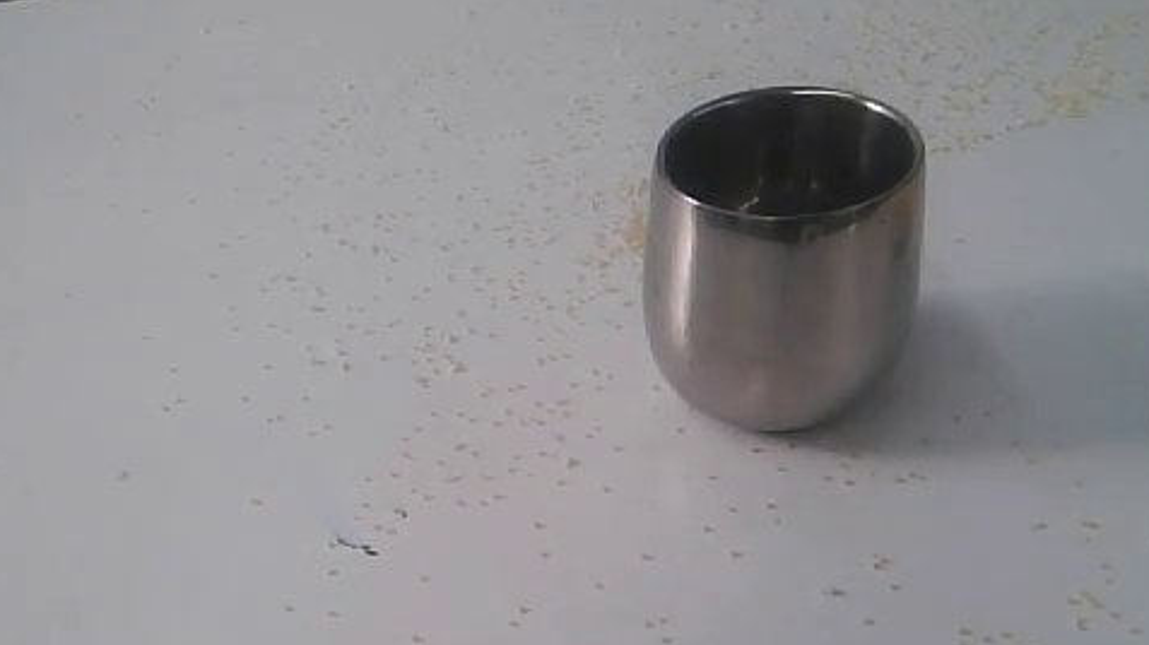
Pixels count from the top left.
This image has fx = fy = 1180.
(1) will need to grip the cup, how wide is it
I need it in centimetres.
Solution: 7.0
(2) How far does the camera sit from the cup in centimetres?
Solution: 34.0
